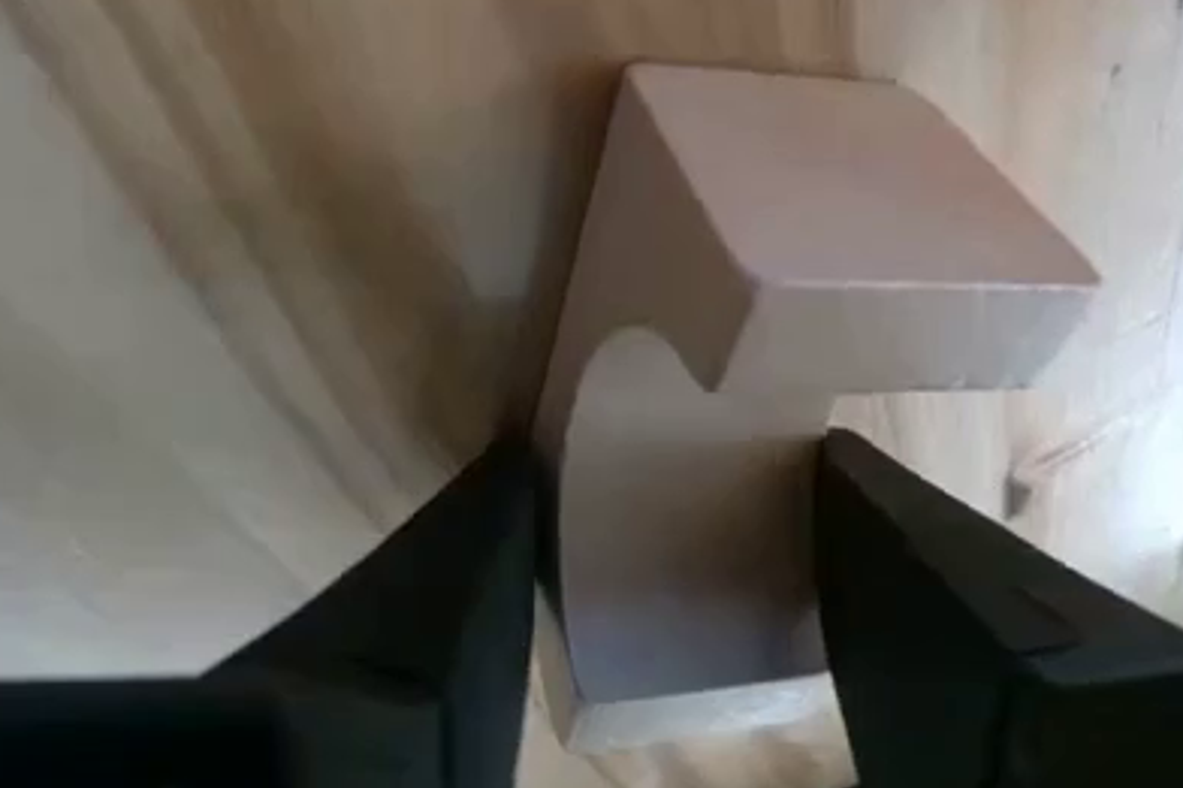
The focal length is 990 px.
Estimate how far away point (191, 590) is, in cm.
11.8
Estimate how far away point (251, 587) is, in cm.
12.0
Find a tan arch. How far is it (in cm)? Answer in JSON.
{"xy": [768, 369], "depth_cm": 6.8}
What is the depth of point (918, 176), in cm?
7.8
